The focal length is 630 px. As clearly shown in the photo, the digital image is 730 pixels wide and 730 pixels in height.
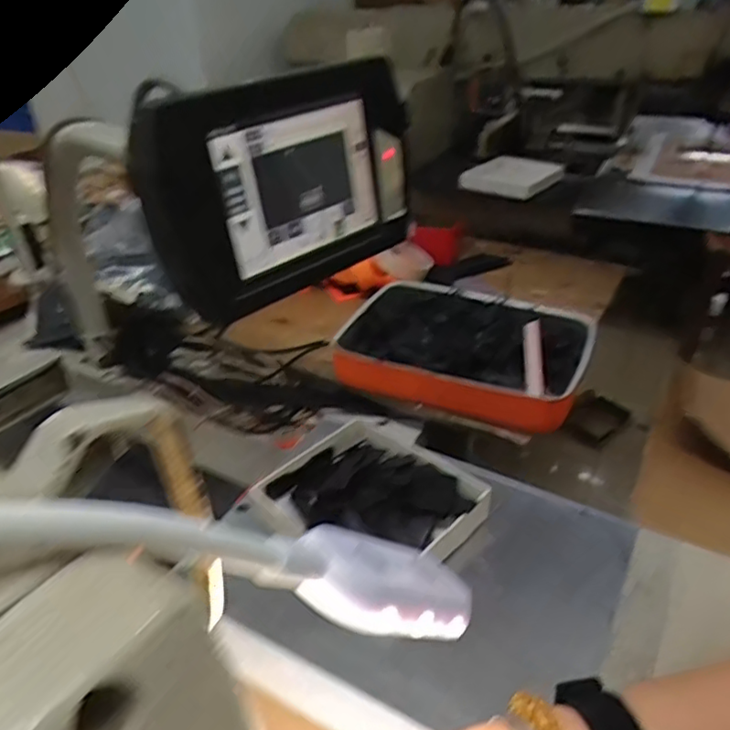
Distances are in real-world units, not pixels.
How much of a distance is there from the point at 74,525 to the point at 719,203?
40.21 inches

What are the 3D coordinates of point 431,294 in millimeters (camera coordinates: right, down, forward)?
(85, -91, 805)

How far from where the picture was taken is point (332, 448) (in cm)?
50.8

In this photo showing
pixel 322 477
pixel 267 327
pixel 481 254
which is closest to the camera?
pixel 322 477

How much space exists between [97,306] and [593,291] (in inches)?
27.51

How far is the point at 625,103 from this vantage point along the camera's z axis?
1.15m

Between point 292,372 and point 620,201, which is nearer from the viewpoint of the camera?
point 292,372

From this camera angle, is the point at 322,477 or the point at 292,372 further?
the point at 292,372

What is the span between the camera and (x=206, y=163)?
0.34 metres

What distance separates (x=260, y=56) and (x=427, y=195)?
51.4cm

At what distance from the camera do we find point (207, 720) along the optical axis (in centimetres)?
11.5

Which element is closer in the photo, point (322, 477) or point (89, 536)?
point (89, 536)

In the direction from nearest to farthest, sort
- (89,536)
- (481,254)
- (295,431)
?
(89,536), (295,431), (481,254)

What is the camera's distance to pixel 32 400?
0.53 metres

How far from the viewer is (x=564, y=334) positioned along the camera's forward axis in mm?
737

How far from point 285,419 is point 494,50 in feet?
2.71

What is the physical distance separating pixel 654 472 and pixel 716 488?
0.07 meters

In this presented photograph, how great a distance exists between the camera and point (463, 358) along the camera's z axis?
691 mm

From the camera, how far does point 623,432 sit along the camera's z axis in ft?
5.65

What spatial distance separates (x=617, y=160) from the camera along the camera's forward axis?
42.45 inches

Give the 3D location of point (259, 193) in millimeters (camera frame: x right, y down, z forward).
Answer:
(-61, -99, 362)

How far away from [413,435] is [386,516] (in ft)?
0.86

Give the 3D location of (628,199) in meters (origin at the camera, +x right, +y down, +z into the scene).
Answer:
(0.429, -0.268, 1.019)
